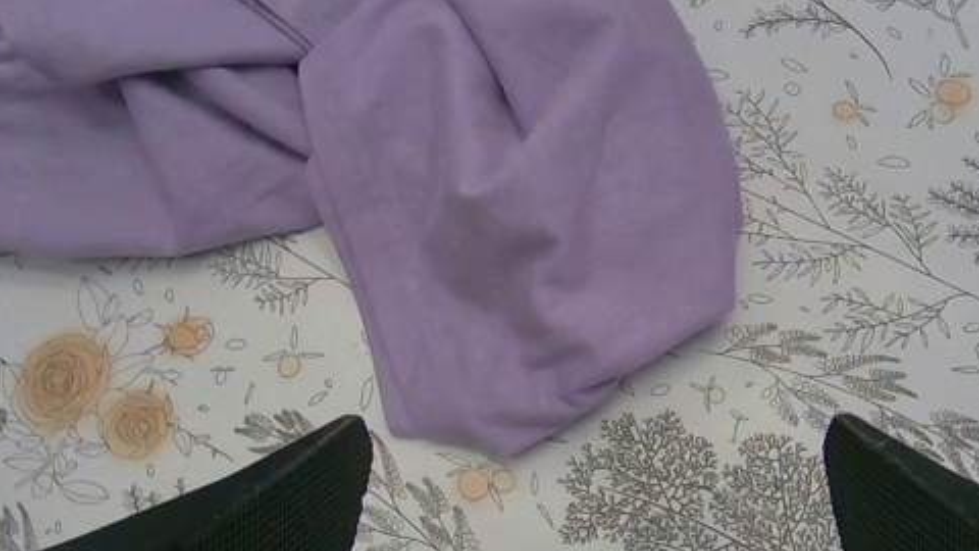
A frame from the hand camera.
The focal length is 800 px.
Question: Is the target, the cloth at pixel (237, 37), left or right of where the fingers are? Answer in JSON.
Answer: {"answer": "left"}

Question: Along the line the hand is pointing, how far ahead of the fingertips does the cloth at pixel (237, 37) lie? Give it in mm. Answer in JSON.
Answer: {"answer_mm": 199}

